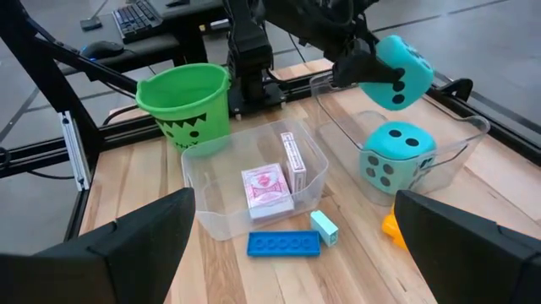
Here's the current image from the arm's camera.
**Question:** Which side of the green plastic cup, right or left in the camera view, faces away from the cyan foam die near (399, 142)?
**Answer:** left

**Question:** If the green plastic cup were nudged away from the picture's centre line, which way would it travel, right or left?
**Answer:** left

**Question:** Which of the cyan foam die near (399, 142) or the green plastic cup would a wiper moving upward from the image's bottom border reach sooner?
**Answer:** the cyan foam die

